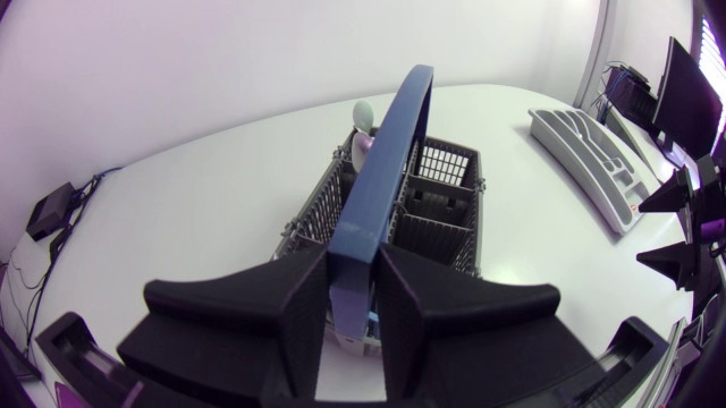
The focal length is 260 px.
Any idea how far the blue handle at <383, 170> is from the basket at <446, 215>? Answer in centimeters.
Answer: 17.5
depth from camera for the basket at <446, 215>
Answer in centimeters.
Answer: 26.1
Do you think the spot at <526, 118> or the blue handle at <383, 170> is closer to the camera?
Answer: blue handle at <383, 170>
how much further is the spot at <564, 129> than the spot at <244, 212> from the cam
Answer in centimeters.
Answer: 8.4
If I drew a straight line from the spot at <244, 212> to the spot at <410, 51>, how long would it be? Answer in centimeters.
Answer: 53.2
